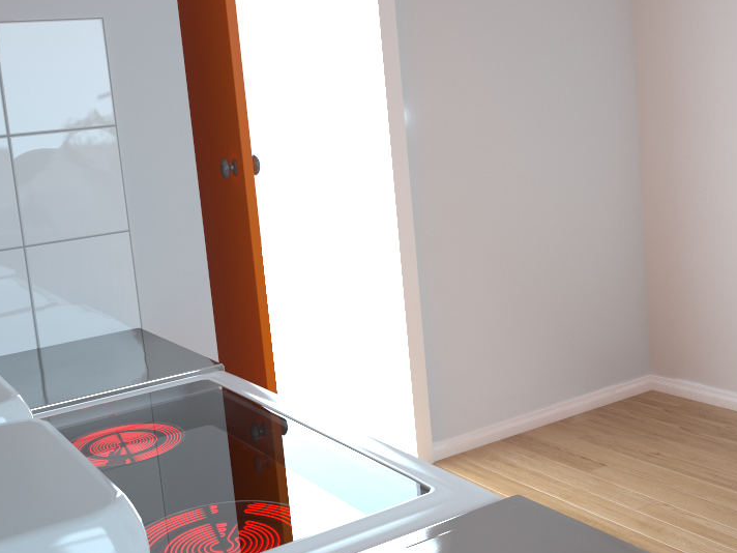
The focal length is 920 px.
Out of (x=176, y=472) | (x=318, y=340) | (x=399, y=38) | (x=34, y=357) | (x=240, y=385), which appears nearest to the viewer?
(x=176, y=472)

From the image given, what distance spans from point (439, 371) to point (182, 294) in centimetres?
166

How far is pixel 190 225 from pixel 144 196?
105 mm

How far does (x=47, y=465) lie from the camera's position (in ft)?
0.74

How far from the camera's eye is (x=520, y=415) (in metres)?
3.43

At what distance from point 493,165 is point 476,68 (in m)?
0.34

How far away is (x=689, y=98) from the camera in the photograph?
3.42 m

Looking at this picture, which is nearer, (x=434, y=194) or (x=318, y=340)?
(x=434, y=194)

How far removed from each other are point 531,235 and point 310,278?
10.1 metres

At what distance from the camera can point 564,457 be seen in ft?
10.4

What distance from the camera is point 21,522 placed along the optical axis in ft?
0.63

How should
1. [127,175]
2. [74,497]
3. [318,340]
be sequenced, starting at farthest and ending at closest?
1. [318,340]
2. [127,175]
3. [74,497]

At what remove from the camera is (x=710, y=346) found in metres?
3.54

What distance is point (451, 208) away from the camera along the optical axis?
10.4 feet

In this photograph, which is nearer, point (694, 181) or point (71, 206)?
point (71, 206)

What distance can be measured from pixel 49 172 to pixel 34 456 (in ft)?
4.52

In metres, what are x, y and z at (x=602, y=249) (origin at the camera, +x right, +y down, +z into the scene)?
(0.89, -0.11, 3.59)

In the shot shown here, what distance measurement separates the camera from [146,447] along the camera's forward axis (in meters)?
1.01

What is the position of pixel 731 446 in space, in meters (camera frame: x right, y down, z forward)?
(1.19, 0.56, 3.15)

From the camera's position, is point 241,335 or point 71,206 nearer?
point 71,206

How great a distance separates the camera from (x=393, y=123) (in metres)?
2.97

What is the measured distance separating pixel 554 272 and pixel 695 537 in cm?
117

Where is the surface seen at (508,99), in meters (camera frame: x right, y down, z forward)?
(0.49, -0.62, 3.26)
